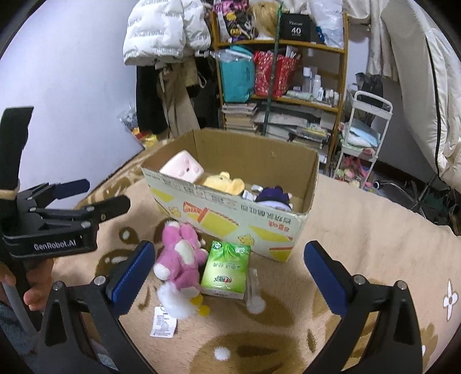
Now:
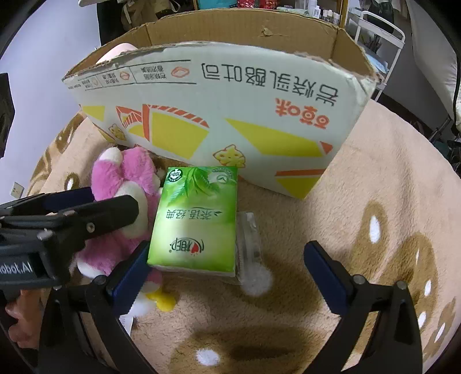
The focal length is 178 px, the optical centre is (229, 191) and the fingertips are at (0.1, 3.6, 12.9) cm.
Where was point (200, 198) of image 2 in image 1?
[231, 259]
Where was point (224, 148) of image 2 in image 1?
[244, 235]
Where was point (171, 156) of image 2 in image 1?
[210, 234]
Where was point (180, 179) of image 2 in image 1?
[220, 248]
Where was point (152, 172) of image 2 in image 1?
[196, 238]
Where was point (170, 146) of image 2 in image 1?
[212, 229]
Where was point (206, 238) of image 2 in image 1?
[232, 277]
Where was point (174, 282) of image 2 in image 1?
[209, 302]
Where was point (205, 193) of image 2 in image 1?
[233, 257]
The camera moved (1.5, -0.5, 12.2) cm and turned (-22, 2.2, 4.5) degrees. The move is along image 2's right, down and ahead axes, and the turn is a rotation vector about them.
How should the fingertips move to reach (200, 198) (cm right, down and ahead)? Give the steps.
In image 1: (231, 259)
Lens distortion: small
Without the rotation = (231, 259) rotated by (22, -2.2, -4.5) degrees = (227, 188)
Parallax in x = 227 - 200 = 27 px
Pixels from centre = 227 - 229 = -2 px
Depth = (focal length * move right - pixels from centre * move ahead) / parallax = (178 * 1.5 - (-2) * 12.2) / 27 = (267 - (-24.4)) / 27 = 291.4 / 27 = 10.8 cm
Right of the camera = (x - centre x) * depth / focal length = (200 - 229) * 10.8 / 178 = -1.8 cm
Down from the camera = (y - centre y) * depth / focal length = (198 - 191) * 10.8 / 178 = 0.4 cm
From the fingertips = (right, down, depth) - fingertips = (-1.8, 0.4, 10.8) - (0.1, 3.6, 12.9) = (-1.9, -3.2, -2.1) cm
Between the fingers? no
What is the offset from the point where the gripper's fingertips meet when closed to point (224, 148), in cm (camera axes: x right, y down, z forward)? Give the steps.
In image 1: (244, 235)
Lens distortion: too large to triangulate
Depth by eye ~ 11.4 cm
Right of the camera = (x - centre x) * depth / focal length = (224 - 229) * 11.4 / 178 = -0.3 cm
Down from the camera = (y - centre y) * depth / focal length = (148 - 191) * 11.4 / 178 = -2.8 cm
From the fingertips = (right, down, depth) - fingertips = (-0.3, -2.8, 11.4) - (0.1, 3.6, 12.9) = (-0.4, -6.4, -1.5) cm
Between the fingers? no
